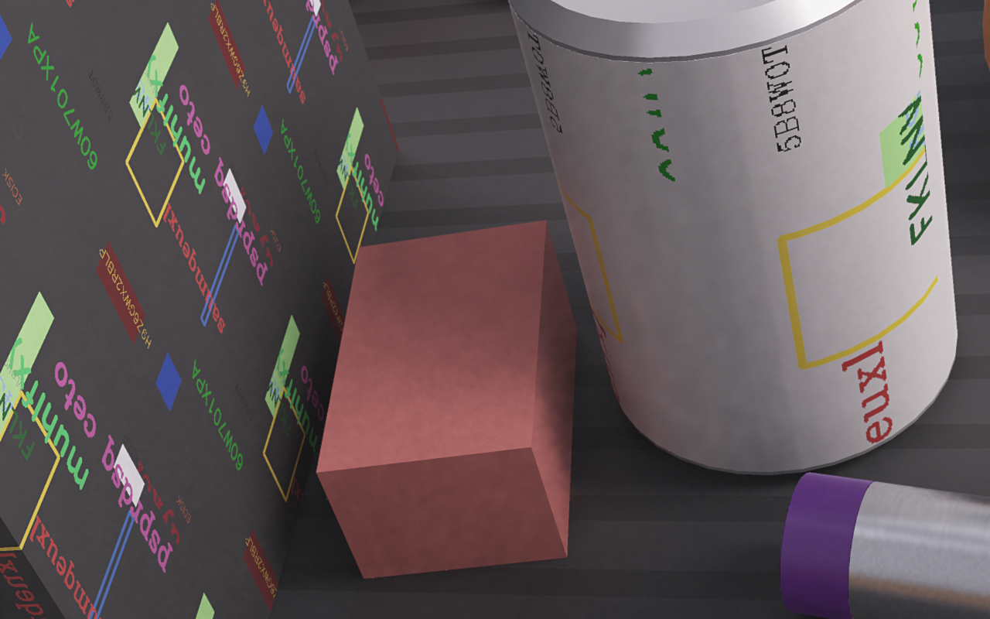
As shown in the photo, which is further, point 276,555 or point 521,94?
point 521,94

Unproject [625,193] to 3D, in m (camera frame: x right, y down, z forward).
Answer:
(0.023, -0.021, 0.309)

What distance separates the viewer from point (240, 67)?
0.366 meters

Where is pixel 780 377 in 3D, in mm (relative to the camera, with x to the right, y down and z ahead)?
(54, 13, 329)

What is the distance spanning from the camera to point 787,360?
12.81 inches

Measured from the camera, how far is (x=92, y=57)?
0.987 feet

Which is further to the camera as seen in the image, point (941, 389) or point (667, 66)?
point (941, 389)

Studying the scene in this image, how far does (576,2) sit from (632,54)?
0.053 feet

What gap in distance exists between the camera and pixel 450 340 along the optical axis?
35.6 cm

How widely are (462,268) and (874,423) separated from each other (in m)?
0.093

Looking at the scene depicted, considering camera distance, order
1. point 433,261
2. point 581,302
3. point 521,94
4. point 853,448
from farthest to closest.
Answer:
1. point 521,94
2. point 581,302
3. point 433,261
4. point 853,448

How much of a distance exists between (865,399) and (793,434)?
1.5 centimetres

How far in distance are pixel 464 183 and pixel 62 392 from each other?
0.187m

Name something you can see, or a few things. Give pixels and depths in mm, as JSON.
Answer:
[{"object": "block", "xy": [453, 404], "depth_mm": 342}]

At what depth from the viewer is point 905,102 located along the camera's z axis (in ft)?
0.995

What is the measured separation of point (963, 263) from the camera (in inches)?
15.16

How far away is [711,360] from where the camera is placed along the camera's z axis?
329 millimetres

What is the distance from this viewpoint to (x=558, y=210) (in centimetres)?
43.4
